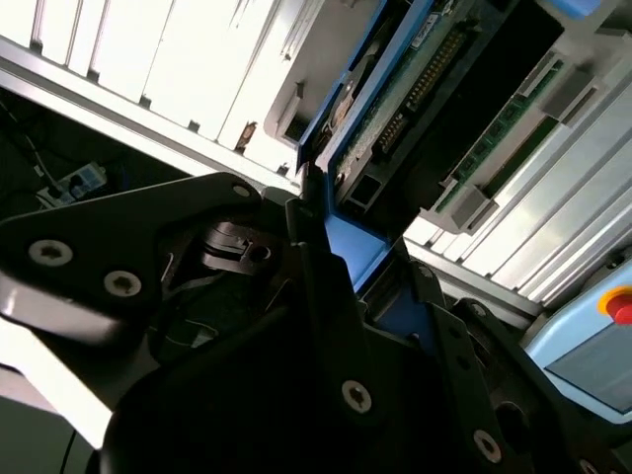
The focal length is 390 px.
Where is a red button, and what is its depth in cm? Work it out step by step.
Location: (619, 306)
Edge pixels: (619, 295), (619, 323)
Size in the image = 323 − 295 = 28 px
Actual size ≈ 2.6 cm
Distance = focal length × actual size / size in the image = 390 × 2.6 / 28 = 36.2 cm
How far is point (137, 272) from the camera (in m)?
0.071
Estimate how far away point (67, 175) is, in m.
1.206
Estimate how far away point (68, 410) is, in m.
0.067
